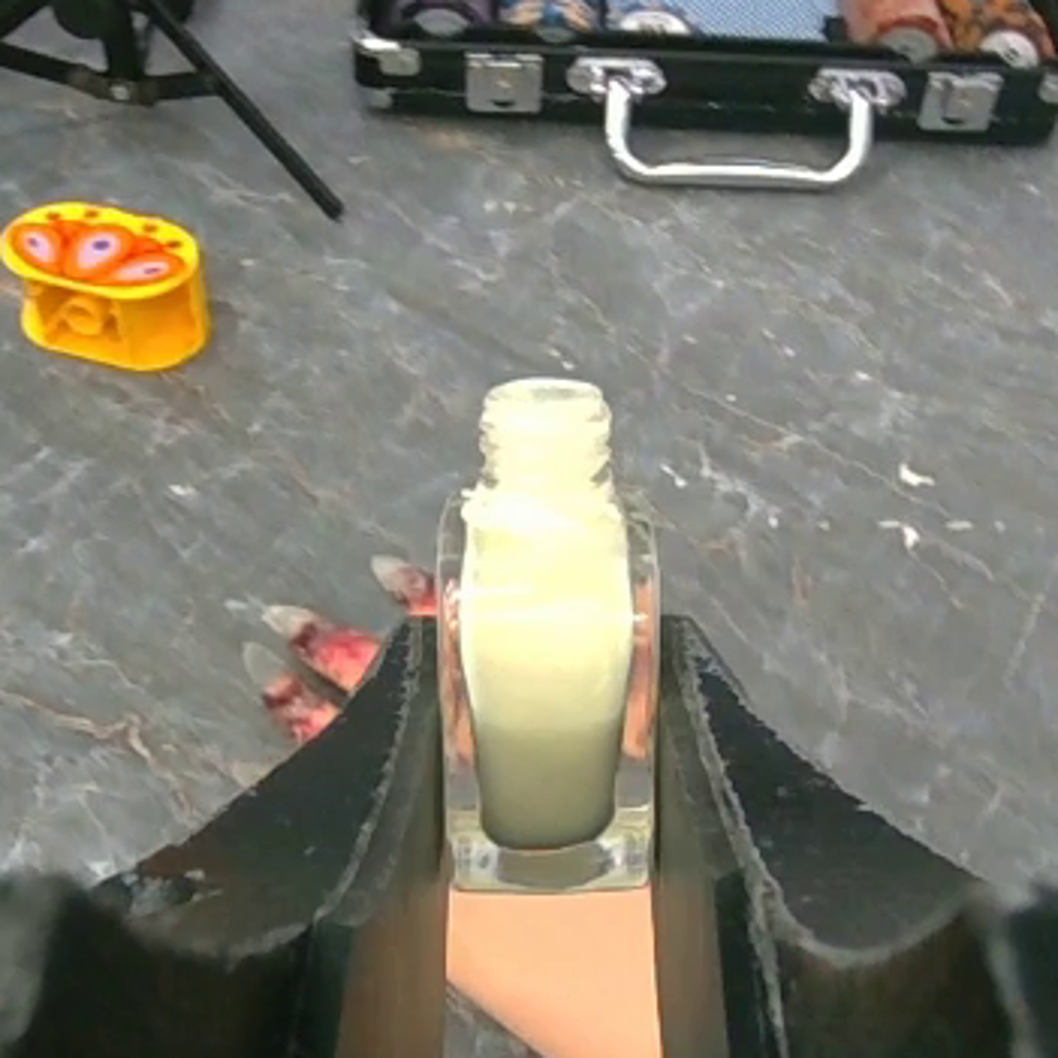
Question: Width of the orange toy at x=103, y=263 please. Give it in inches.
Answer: 2.5 inches

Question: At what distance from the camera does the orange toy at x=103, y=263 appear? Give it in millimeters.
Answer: 407 millimeters

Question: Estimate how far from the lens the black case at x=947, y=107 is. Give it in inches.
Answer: 20.2 inches

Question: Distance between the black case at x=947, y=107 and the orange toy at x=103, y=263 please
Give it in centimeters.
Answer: 32.4 centimeters

